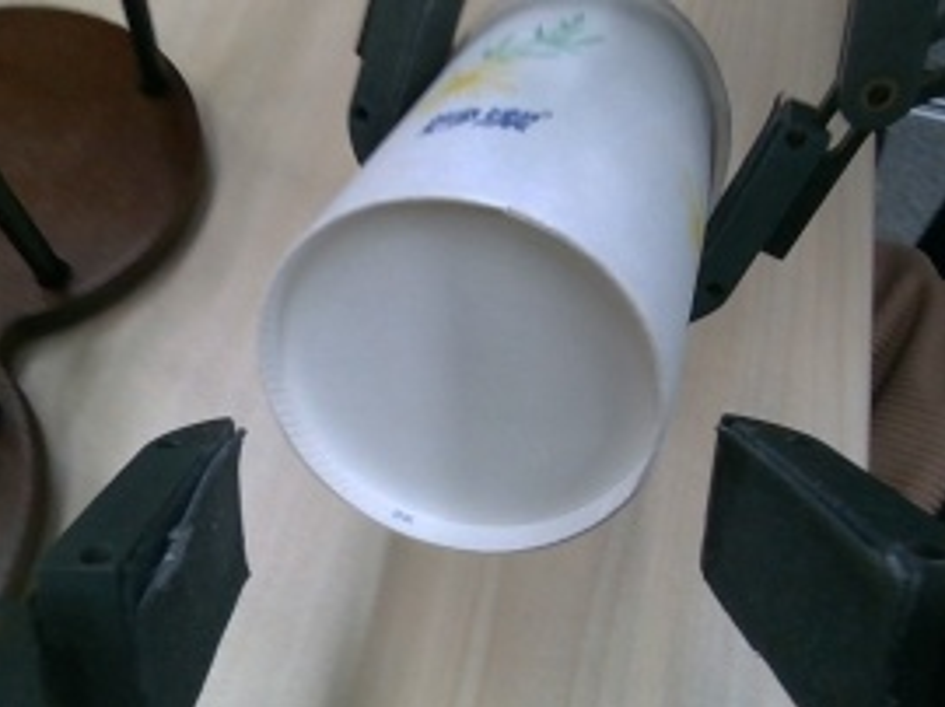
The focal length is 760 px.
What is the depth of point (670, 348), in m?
0.09
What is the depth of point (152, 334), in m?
0.19
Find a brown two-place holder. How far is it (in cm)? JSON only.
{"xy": [75, 106], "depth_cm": 20.3}
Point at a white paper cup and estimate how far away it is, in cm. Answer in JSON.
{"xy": [477, 313], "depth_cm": 9.1}
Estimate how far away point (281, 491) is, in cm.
17.5
